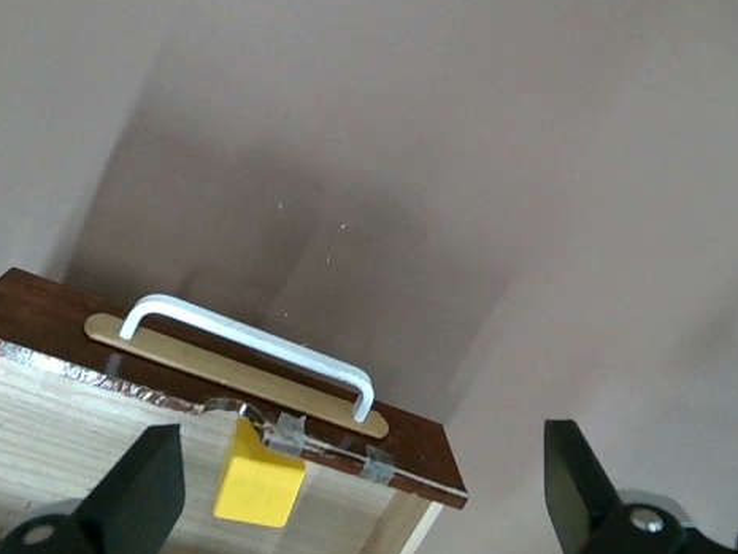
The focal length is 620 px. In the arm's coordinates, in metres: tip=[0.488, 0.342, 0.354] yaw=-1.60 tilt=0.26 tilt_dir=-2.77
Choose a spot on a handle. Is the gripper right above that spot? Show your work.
Handle: at (170, 307)
Spot straight below the gripper: (342, 133)
Gap right in the image ≈ -0.109 m
Gap up in the image ≈ -0.069 m
Image right, in the arm's axes = (cos(yaw), sin(yaw)) = (cos(-1.60), sin(-1.60)) = (-0.029, -1.000)
Image up, in the arm's axes = (-sin(yaw), cos(yaw)) = (1.000, -0.029)
Move = gap right × image right + gap up × image up = -0.109 × (-0.029, -1.000) + (-0.069) × (1.000, -0.029) = (-0.066, 0.111) m
Goal = tip + move = (0.488, 0.342) + (-0.066, 0.111) = (0.422, 0.453) m
Distance to move = √((-0.066)² + 0.111²) = 0.129 m
Lined up (within 0.02 m)? 0.129 ≥ 0.02, so no
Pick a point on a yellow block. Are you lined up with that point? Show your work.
Yellow block: at (262, 478)
Spot straight below the gripper: (342, 133)
Gap right in the image ≈ -0.062 m
Gap up in the image ≈ -0.185 m
Image right, in the arm's axes = (cos(yaw), sin(yaw)) = (cos(-1.60), sin(-1.60)) = (-0.029, -1.000)
Image up, in the arm's axes = (-sin(yaw), cos(yaw)) = (1.000, -0.029)
Move = gap right × image right + gap up × image up = -0.062 × (-0.029, -1.000) + (-0.185) × (1.000, -0.029) = (-0.183, 0.067) m
Goal = tip + move = (0.488, 0.342) + (-0.183, 0.067) = (0.305, 0.409) m
Distance to move = √((-0.183)² + 0.067²) = 0.195 m
Lined up (within 0.02 m)? 0.195 ≥ 0.02, so no
